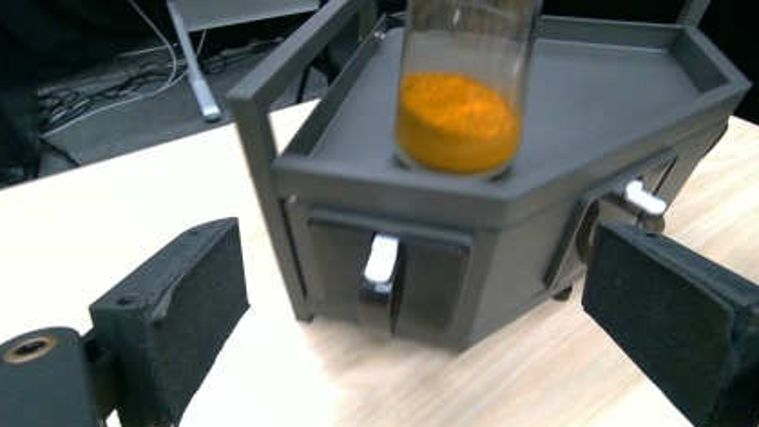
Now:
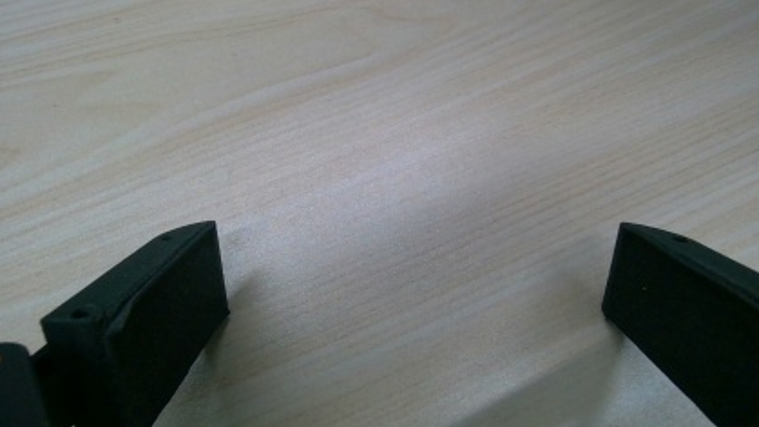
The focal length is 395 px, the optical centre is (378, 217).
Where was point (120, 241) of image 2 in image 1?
out of view
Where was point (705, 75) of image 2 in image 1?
[511, 350]
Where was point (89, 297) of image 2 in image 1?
on the gripper
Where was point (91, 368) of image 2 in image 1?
on the gripper
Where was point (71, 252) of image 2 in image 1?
out of view
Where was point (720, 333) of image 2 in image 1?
on the gripper
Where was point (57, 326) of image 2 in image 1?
on the gripper
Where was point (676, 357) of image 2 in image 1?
on the gripper
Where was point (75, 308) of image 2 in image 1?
on the gripper
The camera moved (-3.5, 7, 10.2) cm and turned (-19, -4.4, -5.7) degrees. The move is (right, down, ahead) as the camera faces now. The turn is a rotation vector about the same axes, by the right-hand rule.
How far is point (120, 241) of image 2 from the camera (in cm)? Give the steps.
Match in image 1: out of view, so can't triangulate
Depth ≈ 13.7 cm
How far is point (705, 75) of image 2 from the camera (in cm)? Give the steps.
Match in image 1: (511, 350)
Lens distortion: small
Corrected for the turn = (511, 350) rotated by (19, 4.4, 5.7) degrees = (530, 230)
Disparity in x = 530 − 705 = -175 px
Pixels from centre = 530 − 378 = 152 px
Depth = (focal length × move right − pixels from centre × move ahead) ÷ disparity = (395 × (-3.5) − 152 × 10.2) ÷ (-175) = (-1382.5 − 1550.4) ÷ (-175) = -2932.9 ÷ (-175) = 16.8 cm
